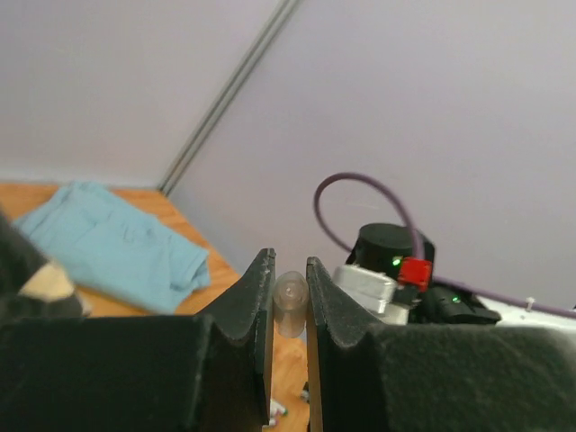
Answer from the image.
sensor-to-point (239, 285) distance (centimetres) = 10.5
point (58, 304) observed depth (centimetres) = 37.0
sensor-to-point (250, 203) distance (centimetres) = 89.2
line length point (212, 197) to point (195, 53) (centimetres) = 35.3
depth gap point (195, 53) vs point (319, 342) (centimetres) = 66.5
